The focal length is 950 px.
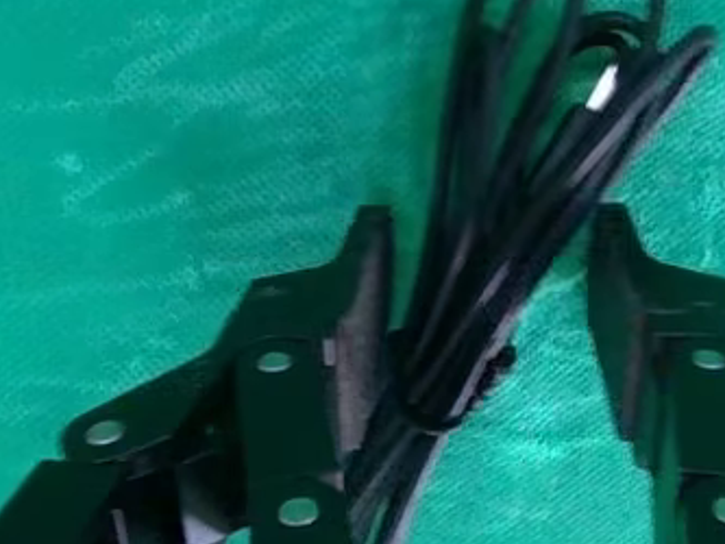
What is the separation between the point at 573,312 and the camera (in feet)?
0.558

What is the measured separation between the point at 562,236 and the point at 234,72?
2.39 inches

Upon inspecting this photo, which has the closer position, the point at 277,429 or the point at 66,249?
the point at 277,429

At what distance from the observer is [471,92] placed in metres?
0.155

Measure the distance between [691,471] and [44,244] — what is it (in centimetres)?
11.1

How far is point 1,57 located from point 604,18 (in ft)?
0.317

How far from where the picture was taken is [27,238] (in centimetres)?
16.2

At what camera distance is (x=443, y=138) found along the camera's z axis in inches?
6.25

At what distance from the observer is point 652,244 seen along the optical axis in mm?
167

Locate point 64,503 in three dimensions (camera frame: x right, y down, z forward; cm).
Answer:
(-3.0, 2.4, 10.1)

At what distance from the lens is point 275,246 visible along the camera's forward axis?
16.5cm

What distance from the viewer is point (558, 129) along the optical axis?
0.507ft

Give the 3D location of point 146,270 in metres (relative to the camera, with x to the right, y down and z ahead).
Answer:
(-0.036, 0.000, 0.165)

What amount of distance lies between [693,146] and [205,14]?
85mm

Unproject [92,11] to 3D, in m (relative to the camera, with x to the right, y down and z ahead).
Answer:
(-0.042, -0.041, 0.150)

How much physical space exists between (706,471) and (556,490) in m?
0.087

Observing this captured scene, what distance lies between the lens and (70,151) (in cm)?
15.7

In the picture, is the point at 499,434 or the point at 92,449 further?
the point at 499,434

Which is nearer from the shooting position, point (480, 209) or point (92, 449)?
point (92, 449)

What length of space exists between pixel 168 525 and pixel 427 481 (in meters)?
0.073

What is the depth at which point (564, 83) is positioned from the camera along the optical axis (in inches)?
6.12
